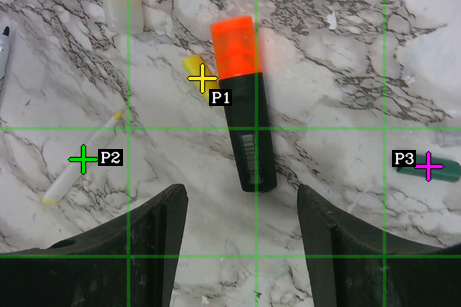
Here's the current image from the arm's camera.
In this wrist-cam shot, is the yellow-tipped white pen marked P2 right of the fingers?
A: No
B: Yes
A
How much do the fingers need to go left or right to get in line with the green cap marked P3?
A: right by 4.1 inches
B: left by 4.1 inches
A
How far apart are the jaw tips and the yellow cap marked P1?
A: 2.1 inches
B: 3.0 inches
B
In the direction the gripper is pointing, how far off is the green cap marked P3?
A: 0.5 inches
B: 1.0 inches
A
